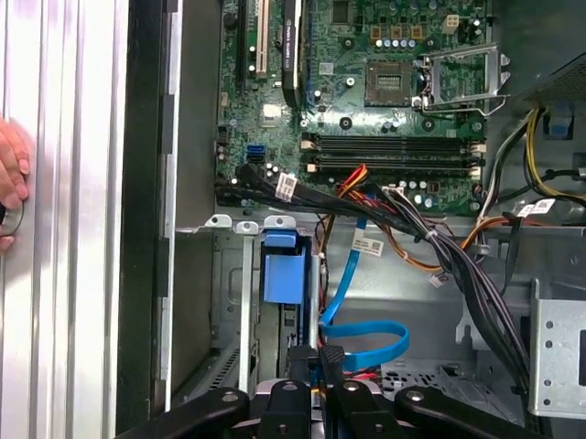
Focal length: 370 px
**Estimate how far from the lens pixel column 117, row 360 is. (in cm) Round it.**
Maybe 19 centimeters.

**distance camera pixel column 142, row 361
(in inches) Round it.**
7 inches.

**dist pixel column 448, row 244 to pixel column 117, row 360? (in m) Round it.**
roughly 0.23 meters

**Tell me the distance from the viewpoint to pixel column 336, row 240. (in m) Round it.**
That's 0.35 meters.

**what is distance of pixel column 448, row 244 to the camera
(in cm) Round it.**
Looks like 27 centimeters.

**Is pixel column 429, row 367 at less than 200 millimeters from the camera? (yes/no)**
no

